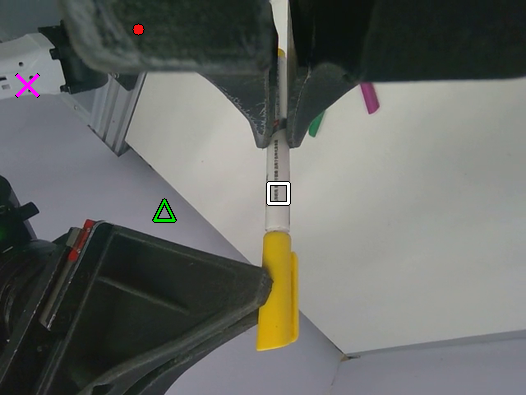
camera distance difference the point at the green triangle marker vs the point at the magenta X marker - 0.33 m
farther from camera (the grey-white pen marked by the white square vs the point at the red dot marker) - The grey-white pen marked by the white square
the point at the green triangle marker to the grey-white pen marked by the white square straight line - 0.65 m
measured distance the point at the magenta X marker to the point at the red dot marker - 0.48 m
